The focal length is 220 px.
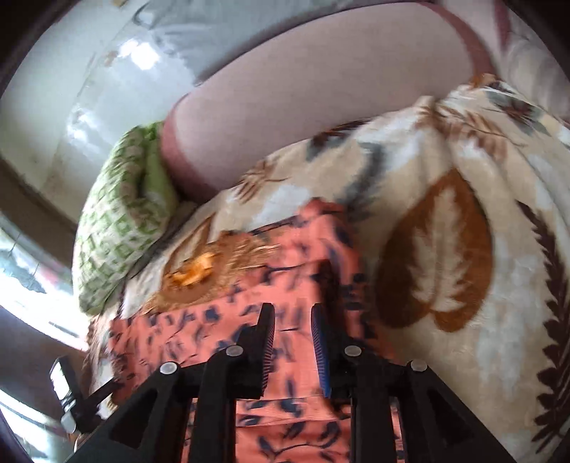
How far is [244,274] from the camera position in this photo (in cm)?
23.9

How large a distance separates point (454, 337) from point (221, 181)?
441 millimetres

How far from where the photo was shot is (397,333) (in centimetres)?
14.6

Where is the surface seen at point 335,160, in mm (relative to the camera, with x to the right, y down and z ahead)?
(63, -123, 275)

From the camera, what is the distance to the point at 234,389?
65mm

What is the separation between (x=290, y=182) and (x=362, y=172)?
0.336 ft

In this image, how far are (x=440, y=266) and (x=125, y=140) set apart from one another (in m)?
0.684

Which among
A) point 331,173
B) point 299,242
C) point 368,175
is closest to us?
point 299,242

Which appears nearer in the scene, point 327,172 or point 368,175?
point 368,175

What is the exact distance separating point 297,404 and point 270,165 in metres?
0.332

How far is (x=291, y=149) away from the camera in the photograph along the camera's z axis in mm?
338

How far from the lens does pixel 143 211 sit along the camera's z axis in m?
0.351

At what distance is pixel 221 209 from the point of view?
1.177 ft

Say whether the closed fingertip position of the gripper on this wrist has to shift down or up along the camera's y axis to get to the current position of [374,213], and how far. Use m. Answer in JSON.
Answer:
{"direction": "up", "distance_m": 0.074}

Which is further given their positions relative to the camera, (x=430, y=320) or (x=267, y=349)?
(x=430, y=320)

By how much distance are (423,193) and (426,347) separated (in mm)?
142

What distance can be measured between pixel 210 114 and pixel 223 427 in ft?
1.429

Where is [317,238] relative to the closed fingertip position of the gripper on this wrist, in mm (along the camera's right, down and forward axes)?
(20, -45, 30)

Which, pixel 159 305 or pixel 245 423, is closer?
pixel 245 423

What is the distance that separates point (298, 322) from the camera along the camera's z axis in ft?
0.463

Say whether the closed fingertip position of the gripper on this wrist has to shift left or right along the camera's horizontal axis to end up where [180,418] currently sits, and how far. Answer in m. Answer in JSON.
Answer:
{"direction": "left", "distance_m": 0.038}

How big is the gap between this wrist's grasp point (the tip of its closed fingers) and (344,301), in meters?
0.035

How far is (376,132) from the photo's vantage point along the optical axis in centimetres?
26.5

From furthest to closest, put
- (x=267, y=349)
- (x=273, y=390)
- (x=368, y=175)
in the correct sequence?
(x=368, y=175) > (x=273, y=390) > (x=267, y=349)

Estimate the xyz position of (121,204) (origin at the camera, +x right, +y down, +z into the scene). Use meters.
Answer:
(-0.326, -0.089, 0.327)

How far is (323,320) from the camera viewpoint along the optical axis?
0.326ft

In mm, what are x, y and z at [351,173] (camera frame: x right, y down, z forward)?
(75, -94, 246)
